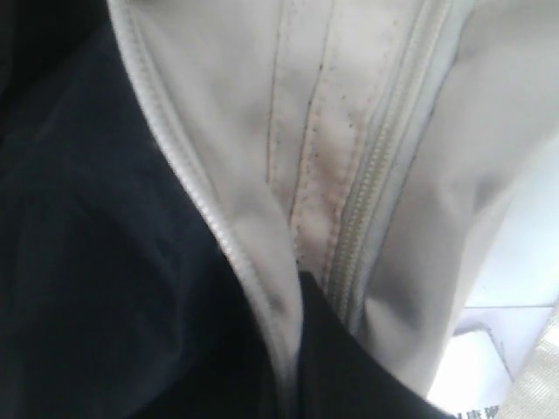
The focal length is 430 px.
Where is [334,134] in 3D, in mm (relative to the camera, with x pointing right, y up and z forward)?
(15, 15, 116)

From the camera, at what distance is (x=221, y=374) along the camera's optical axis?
71 mm

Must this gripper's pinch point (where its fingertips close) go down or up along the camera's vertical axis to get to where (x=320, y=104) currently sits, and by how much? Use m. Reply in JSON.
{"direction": "up", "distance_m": 0.055}

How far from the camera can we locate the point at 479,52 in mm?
117

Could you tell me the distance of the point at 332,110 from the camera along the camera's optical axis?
0.377 ft

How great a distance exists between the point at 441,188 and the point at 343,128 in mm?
33

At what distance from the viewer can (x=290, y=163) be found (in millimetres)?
119

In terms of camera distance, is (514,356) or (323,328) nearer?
(323,328)

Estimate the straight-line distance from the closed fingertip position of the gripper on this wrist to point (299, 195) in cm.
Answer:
3.1

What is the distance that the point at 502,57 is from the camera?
117mm

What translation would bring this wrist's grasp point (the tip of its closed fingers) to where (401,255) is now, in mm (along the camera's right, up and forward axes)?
(34, 13, 5)

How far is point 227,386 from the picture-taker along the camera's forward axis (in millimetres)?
67

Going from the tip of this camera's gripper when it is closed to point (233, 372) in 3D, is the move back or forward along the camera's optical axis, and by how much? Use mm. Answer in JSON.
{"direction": "back", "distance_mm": 48}

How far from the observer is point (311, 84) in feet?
0.373

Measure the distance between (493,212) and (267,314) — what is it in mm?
79

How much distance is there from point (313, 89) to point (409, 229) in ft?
0.158

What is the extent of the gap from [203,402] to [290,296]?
0.132 ft

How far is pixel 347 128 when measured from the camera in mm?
116

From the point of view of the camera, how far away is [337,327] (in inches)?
3.41

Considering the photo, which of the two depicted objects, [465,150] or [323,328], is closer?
[323,328]

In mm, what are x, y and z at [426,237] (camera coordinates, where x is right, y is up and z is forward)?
(42, -14, 124)

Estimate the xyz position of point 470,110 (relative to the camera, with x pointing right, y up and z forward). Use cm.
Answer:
(5.3, 2.2, 11.9)

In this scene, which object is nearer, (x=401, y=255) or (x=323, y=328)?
(x=323, y=328)

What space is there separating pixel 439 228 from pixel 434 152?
0.072ft

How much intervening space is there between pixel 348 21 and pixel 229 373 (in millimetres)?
87
